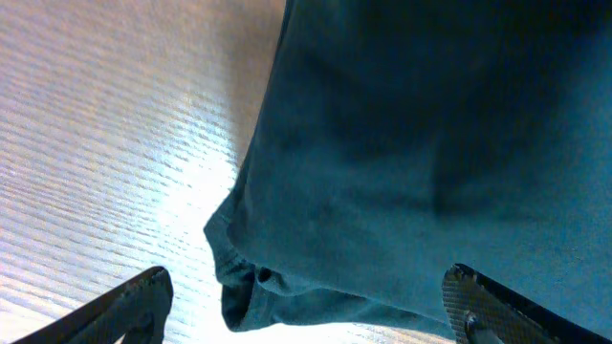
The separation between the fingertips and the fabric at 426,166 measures 2.7 inches.
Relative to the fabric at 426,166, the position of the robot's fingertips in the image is lower.
